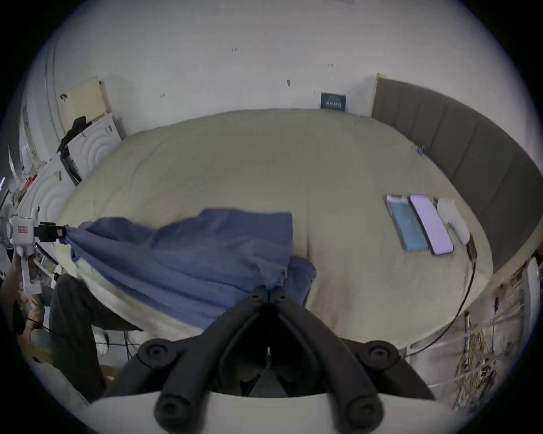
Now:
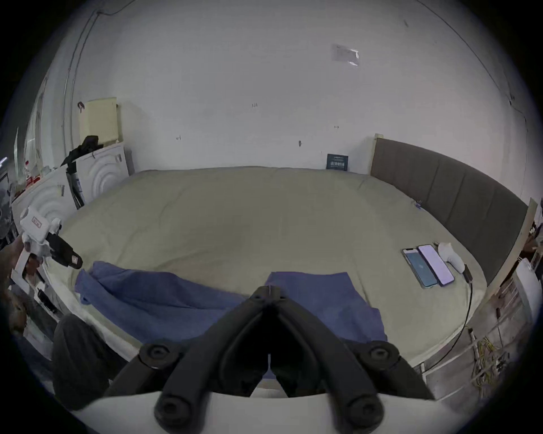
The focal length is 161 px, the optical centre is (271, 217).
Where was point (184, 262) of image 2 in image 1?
[141, 209]
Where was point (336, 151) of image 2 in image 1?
[331, 90]
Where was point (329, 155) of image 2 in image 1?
[324, 94]
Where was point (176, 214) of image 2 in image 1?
[148, 167]
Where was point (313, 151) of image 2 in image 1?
[305, 90]
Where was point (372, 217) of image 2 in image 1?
[355, 156]
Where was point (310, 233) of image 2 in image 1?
[265, 170]
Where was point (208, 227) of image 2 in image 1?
[169, 173]
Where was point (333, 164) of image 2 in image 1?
[328, 104]
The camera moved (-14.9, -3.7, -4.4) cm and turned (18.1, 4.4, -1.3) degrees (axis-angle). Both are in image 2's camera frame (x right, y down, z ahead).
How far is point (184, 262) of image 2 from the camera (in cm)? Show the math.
Match in image 1: (141, 209)
Lens distortion: too large to triangulate
Estimated depth ≈ 32.5 cm
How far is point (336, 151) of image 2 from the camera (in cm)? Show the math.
Match in image 1: (331, 90)
Lens distortion: too large to triangulate
Estimated depth ≈ 110.4 cm
